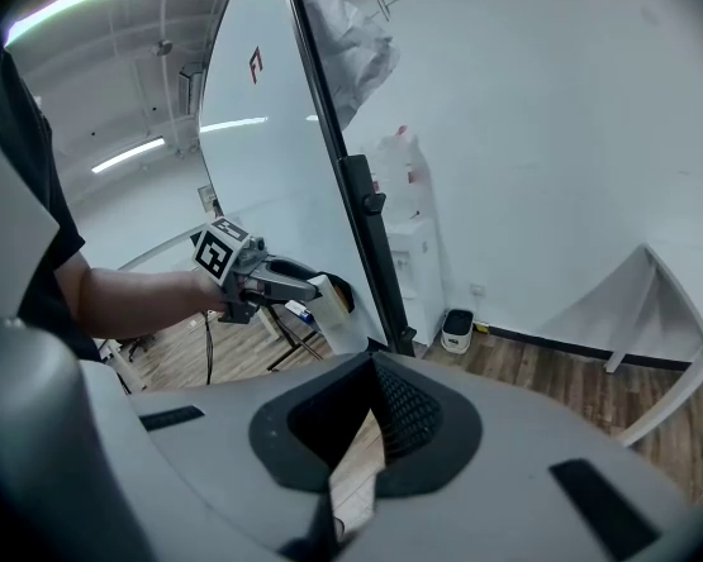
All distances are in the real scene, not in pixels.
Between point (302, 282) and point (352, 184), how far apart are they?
160mm

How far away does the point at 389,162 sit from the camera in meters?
0.869

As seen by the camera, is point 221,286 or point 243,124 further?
point 243,124

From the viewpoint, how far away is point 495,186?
699 mm

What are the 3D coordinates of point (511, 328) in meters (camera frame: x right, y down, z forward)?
(1.026, 0.333, 0.995)

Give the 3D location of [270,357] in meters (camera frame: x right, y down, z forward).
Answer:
(-0.757, 0.717, 1.685)

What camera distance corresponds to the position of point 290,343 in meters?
1.578

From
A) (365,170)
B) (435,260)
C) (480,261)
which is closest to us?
(365,170)

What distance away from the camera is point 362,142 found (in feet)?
3.387

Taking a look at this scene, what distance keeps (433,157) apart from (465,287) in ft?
2.676

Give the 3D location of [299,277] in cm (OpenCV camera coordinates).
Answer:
(-9.4, -0.5, 34.1)

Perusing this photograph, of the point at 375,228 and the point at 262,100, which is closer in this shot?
the point at 375,228

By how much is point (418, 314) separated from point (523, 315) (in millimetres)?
665

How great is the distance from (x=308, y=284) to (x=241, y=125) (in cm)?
42.0

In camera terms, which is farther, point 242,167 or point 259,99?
point 242,167

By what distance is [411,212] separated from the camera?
0.998 m

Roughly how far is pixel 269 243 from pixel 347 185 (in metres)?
0.450

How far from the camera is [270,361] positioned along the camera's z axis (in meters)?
1.644

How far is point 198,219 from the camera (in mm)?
3522

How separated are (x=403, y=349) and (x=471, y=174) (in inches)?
36.55

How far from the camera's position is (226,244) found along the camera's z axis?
235mm

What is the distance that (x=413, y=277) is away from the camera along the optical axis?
3.369 ft

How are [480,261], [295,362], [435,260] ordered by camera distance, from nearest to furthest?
[480,261] → [435,260] → [295,362]
